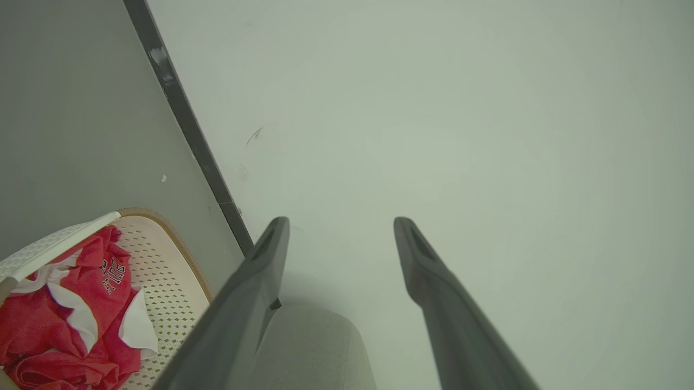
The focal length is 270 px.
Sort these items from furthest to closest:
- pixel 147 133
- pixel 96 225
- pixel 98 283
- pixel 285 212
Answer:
pixel 285 212, pixel 147 133, pixel 98 283, pixel 96 225

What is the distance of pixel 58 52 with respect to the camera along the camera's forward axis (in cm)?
38.5

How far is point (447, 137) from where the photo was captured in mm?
536

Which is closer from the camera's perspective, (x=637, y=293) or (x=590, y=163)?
(x=590, y=163)

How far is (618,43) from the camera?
408mm

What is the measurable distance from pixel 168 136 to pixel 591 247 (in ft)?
3.272

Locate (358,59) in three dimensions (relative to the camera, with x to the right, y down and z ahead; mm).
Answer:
(22, -239, 493)

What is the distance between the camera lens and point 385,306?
0.798 metres

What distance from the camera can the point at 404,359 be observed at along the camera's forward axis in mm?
914

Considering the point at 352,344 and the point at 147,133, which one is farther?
the point at 352,344

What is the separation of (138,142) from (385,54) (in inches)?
19.81

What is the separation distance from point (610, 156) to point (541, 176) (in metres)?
0.125

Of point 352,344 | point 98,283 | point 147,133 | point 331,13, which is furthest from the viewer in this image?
point 352,344

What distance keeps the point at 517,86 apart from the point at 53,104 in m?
0.759

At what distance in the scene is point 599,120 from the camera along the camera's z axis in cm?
47.0

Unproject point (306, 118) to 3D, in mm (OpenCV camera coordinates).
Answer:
(-84, -147, 563)

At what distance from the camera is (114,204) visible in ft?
1.476

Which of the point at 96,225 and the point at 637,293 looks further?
the point at 637,293

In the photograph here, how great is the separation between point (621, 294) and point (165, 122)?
118.5 centimetres

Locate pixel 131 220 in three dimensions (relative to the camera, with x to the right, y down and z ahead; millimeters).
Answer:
(-295, 46, 357)

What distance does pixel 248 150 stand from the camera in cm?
62.5

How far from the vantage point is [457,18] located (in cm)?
43.9

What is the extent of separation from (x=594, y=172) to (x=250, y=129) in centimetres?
72.7
